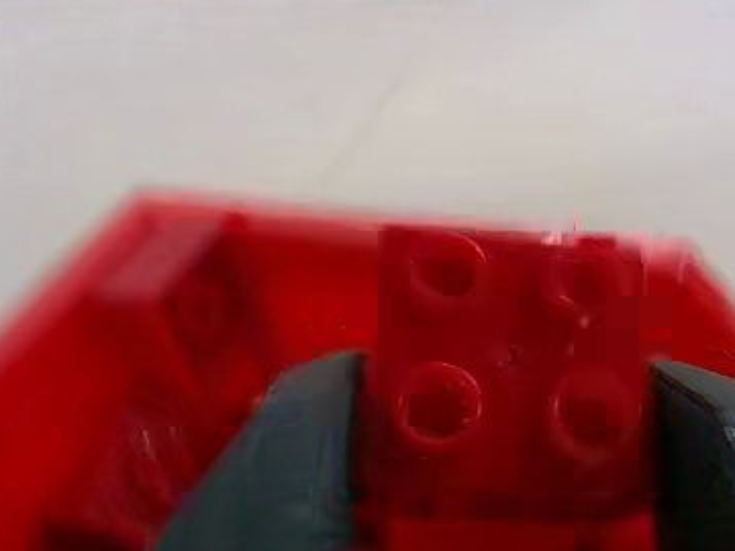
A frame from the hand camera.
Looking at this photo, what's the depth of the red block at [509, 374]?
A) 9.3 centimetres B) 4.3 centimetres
A
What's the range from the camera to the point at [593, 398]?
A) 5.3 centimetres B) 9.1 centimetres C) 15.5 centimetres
B
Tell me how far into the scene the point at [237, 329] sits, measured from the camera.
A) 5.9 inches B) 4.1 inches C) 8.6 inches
C
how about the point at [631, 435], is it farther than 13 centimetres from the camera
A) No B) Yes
A
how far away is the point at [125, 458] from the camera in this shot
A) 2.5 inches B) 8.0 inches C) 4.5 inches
B
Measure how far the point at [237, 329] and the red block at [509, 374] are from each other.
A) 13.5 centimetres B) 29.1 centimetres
A
